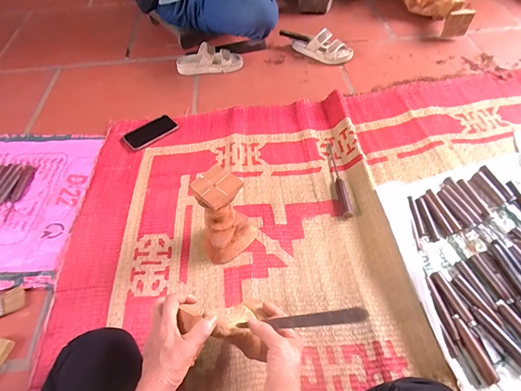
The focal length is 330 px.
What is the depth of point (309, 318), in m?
0.491
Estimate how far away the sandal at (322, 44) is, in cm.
116.3
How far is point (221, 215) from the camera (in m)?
0.631
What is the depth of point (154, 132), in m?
0.959
